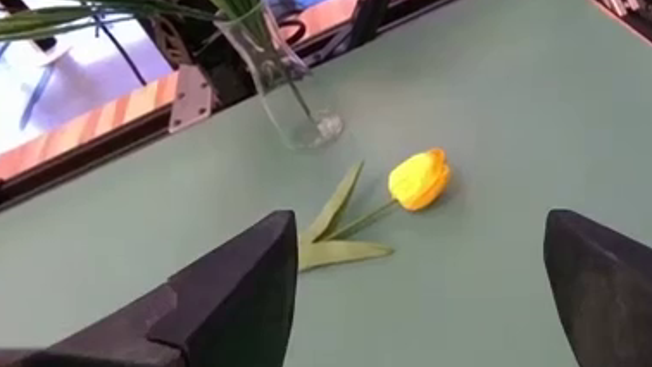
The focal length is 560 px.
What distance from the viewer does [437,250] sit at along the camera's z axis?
1.235ft

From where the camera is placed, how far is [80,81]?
10.278 feet

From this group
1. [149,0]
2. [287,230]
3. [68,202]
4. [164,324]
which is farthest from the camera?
[68,202]

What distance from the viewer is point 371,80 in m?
0.532

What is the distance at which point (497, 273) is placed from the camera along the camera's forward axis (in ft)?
1.135

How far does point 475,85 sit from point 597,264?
40.5cm

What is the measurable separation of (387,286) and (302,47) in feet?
1.085

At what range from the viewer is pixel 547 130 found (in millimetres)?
403

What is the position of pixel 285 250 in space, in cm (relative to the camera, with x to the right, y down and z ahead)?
(-0.7, 1.1, 9.6)

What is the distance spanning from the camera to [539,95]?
42.8cm

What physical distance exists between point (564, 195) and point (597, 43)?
0.162 metres

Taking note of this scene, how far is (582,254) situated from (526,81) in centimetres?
39.0

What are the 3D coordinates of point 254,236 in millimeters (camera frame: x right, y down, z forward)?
(-12, 9, 94)

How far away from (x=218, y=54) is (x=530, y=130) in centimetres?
32.0

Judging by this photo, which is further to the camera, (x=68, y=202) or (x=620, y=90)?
(x=68, y=202)

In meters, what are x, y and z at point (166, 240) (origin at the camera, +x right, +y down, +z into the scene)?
(-0.138, 0.049, 0.504)

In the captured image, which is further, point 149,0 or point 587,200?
point 149,0

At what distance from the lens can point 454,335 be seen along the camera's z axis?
332 mm

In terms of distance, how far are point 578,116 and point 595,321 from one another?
353 millimetres

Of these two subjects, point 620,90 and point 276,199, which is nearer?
point 620,90

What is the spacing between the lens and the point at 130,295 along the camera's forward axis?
1.562 ft

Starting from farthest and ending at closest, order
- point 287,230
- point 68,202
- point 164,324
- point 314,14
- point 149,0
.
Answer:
point 314,14 > point 68,202 > point 149,0 > point 287,230 > point 164,324

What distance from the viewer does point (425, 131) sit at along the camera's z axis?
45.5 centimetres
